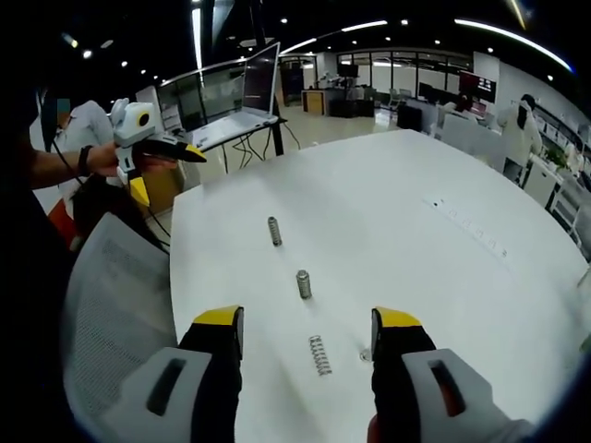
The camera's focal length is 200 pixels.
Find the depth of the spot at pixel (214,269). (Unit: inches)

That's 12 in.

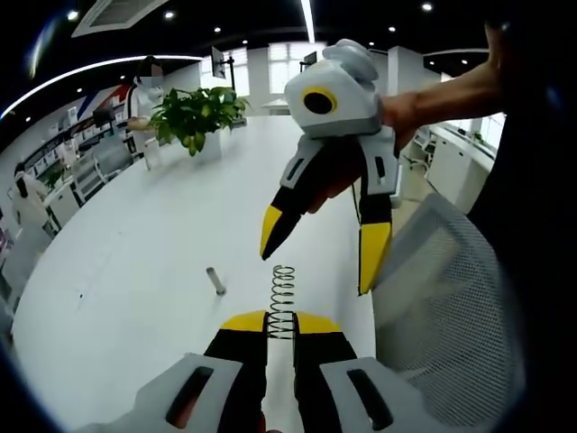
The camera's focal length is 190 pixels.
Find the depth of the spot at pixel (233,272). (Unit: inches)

That's 12 in.

